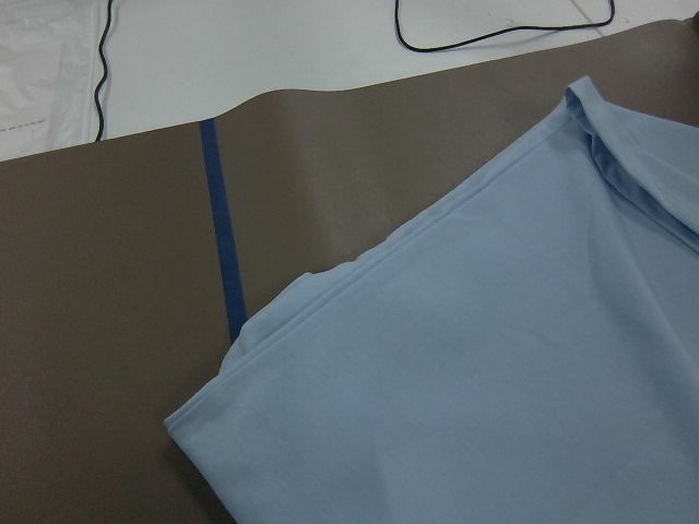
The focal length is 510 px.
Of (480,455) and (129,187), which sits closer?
(480,455)

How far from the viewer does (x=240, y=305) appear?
26.9 centimetres

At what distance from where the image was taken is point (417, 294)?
0.268 m

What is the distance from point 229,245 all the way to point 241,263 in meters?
0.015

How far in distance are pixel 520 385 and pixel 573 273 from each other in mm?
73

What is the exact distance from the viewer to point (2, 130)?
496 millimetres

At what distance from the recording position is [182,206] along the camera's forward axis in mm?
305

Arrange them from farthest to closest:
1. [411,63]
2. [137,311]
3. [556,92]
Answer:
[411,63] > [556,92] > [137,311]

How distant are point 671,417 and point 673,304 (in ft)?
0.201

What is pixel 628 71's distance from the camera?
35.5cm

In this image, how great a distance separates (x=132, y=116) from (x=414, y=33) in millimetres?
311

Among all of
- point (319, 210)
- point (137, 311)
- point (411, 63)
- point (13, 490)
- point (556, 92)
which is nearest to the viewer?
point (13, 490)

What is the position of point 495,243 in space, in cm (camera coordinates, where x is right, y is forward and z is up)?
(8.1, 28.3, 1.2)

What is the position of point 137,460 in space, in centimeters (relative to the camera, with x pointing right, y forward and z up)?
(-9.6, 23.0, -8.8)

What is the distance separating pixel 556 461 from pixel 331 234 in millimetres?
160

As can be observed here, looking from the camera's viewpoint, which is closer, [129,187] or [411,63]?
[129,187]

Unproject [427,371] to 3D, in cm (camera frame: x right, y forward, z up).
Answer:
(3.8, 24.6, -5.2)

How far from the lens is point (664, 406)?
233 mm

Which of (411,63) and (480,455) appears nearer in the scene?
(480,455)

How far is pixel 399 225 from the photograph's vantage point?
29.3 cm

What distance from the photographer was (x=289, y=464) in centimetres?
22.6

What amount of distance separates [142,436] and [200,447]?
0.030 meters

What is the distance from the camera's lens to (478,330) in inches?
10.09
